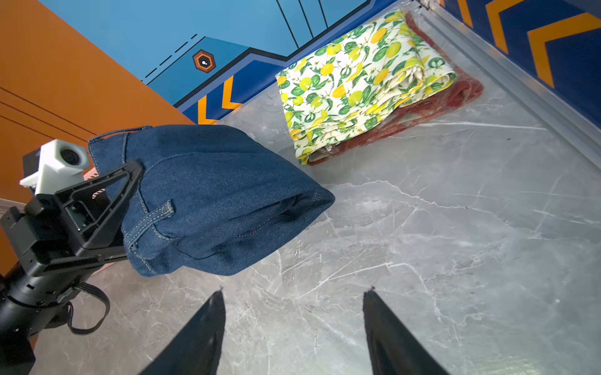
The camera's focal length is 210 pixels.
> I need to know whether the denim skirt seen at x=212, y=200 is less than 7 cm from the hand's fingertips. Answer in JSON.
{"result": false}
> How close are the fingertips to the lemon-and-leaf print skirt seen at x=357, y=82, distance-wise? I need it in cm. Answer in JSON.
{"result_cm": 30.0}
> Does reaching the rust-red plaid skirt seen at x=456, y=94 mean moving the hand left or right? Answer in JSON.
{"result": "right"}
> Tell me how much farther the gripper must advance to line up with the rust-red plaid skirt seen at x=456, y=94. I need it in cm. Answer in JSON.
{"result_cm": 22.7}
